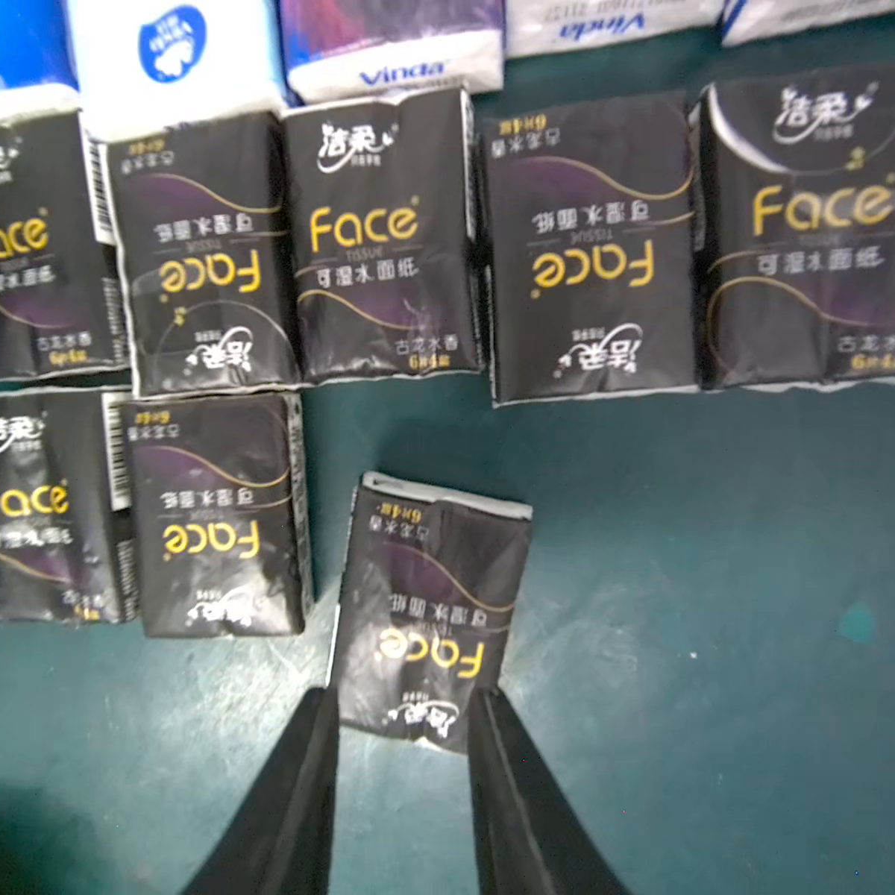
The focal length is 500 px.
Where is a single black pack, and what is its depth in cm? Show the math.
Pixel: (428, 612)
Edge pixels: (340, 596), (508, 632)
Size in the image = √((508 - 340)² + (632 - 596)²) = 172 px
Actual size ≈ 4.4 cm
Depth = focal length · actual size / size in the image = 500 · 4.4 / 172 = 12.8 cm
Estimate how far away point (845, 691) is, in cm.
14.0
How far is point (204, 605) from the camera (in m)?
0.138
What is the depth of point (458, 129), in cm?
11.7
